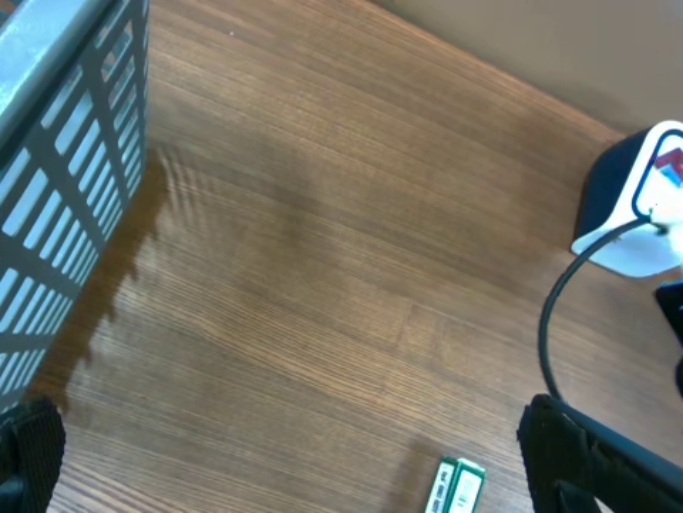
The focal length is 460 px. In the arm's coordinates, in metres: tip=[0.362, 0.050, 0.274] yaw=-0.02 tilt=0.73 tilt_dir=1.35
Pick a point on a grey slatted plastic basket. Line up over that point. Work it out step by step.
Grey slatted plastic basket: at (3, 118)
Where the gripper would land: (226, 387)
Gap right in the image ≈ -0.067 m
Gap up in the image ≈ 0.066 m
Image right, in the arm's axes = (cos(yaw), sin(yaw)) = (cos(-0.02), sin(-0.02)) = (1.000, -0.020)
Image up, in the arm's axes = (-sin(yaw), cos(yaw)) = (0.020, 1.000)
Move = gap right × image right + gap up × image up = -0.067 × (1.000, -0.020) + 0.066 × (0.020, 1.000) = (-0.066, 0.067) m
Goal = tip + move = (0.362, 0.050) + (-0.066, 0.067) = (0.296, 0.117) m
Length of the move = √((-0.066)² + 0.067²) = 0.094 m
Lined up before the move (within 0.02 m)? 0.094 ≥ 0.02, so no
